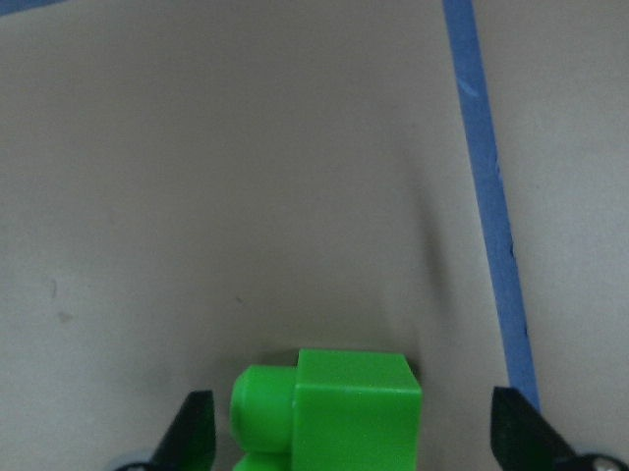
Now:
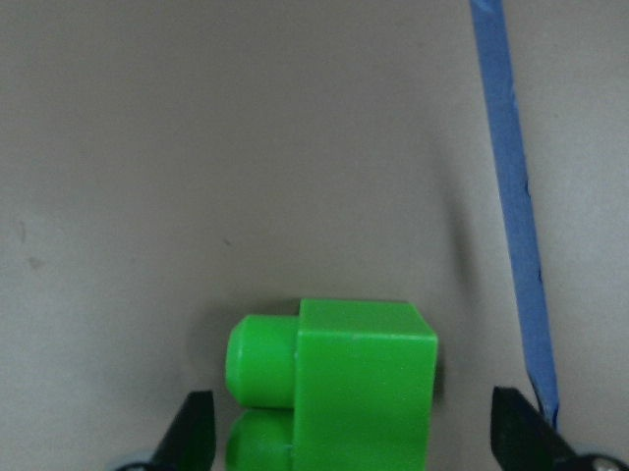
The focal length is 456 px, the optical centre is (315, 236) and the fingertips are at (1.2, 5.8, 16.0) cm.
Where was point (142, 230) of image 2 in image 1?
[159, 285]
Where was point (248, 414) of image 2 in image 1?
[249, 457]
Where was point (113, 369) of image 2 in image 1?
[131, 414]
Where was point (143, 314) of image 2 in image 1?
[159, 363]
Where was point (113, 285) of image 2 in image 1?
[134, 337]
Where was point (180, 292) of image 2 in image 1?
[191, 343]
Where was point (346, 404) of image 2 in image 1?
[340, 451]
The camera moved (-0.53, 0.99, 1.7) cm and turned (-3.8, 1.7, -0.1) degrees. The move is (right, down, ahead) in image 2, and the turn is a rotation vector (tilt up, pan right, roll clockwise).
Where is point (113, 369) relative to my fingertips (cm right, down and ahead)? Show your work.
Match in image 1: (131, 414)
Lens distortion: small
With the camera's turn undone = (131, 414) rotated by (3.8, -1.7, 0.1) degrees = (119, 382)
Shift in y = 382 - 369 = 13 px
Pixels from centre = 382 - 236 = 146 px
Depth = (focal length * move down - pixels from centre * move ahead) / shift = (456 * 0.99 - 146 * 1.7) / 13 = (451.44 - 248.2) / 13 = 203.24 / 13 = 15.6 cm
Right of the camera = (x - centre x) * depth / focal length = (113 - 315) * 15.6 / 456 = -6.9 cm
Down from the camera = (y - centre y) * depth / focal length = (369 - 236) * 15.6 / 456 = 4.5 cm
Offset = (right, down, depth) - fingertips = (-6.9, 4.5, 15.6) - (1.2, 5.8, 16.0) = (-8.1, -1.3, -0.4) cm
Between the fingers? no
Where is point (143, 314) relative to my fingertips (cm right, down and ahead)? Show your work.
Match in image 1: (159, 363)
Lens distortion: small
With the camera's turn undone = (159, 363) rotated by (3.8, -1.7, 0.1) degrees = (146, 332)
Shift in y = 332 - 314 = 18 px
Pixels from centre = 332 - 236 = 96 px
Depth = (focal length * move down - pixels from centre * move ahead) / shift = (456 * 0.99 - 96 * 1.7) / 18 = (451.44 - 163.2) / 18 = 288.24 / 18 = 16.0 cm
Right of the camera = (x - centre x) * depth / focal length = (143 - 315) * 16.0 / 456 = -6.0 cm
Down from the camera = (y - centre y) * depth / focal length = (314 - 236) * 16.0 / 456 = 2.7 cm
Offset = (right, down, depth) - fingertips = (-6.0, 2.7, 16.0) - (1.2, 5.8, 16.0) = (-7.2, -3.1, 0.0) cm
Between the fingers? no
